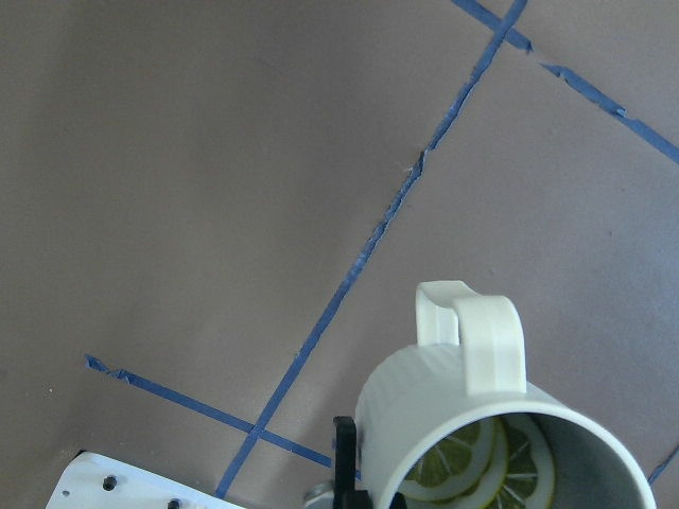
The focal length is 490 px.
range the surface at (655,134) to the surface at (312,101) = 0.29m
sensor-to-surface at (105,333) distance = 0.41m
camera range gap the surface at (484,225) over the surface at (452,320) = 0.23m
depth to the surface at (655,134) = 0.41m
the surface at (518,168)–the surface at (484,225) distance = 0.05m
the surface at (518,168) z-depth = 0.41m
the surface at (489,150) distance from viewpoint = 0.40m
depth to the surface at (312,101) = 0.38m
